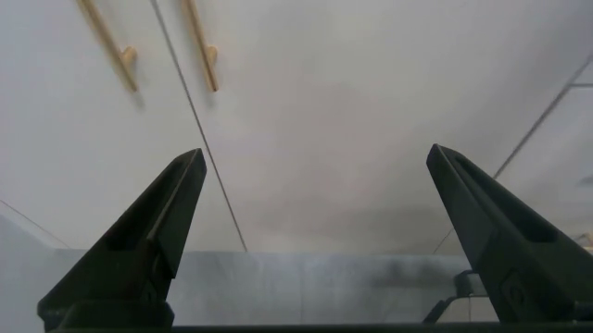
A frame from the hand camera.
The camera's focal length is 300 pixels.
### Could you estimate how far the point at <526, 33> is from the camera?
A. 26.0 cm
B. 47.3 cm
A

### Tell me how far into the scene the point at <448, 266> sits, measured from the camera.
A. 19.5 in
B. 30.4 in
B

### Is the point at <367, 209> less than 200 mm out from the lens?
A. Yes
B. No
B

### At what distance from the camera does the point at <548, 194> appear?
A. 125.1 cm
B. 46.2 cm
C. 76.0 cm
B

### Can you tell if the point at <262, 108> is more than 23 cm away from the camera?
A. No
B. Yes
B

